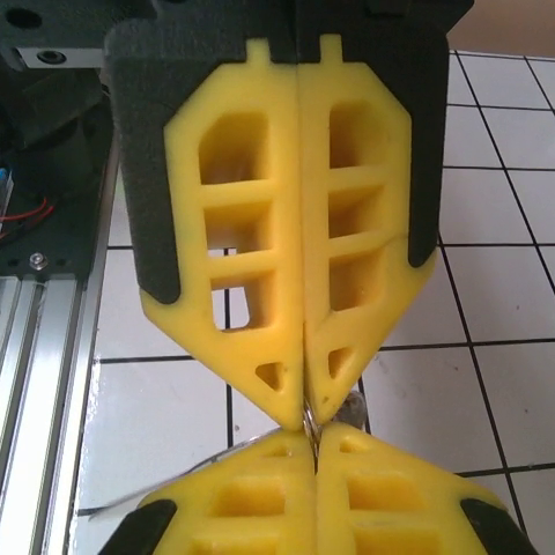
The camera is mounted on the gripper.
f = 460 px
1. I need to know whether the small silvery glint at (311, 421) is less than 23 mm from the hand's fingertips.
Yep.
